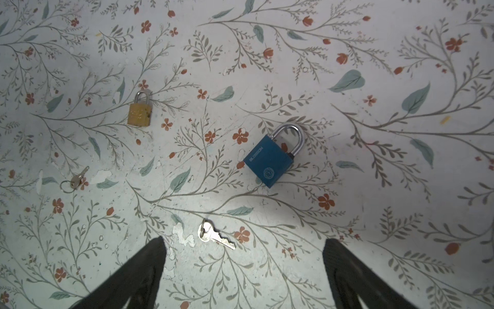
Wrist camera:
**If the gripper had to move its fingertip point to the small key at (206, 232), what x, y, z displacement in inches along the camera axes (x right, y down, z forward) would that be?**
-1.6, 1.2, 3.5

